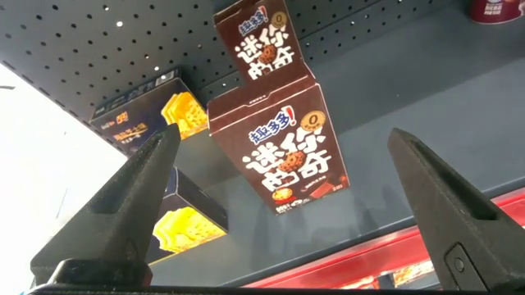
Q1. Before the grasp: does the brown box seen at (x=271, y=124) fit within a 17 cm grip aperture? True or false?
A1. True

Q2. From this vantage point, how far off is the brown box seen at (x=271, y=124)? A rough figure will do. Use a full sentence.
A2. The camera sees the brown box seen at (x=271, y=124) at a depth of 8 in.

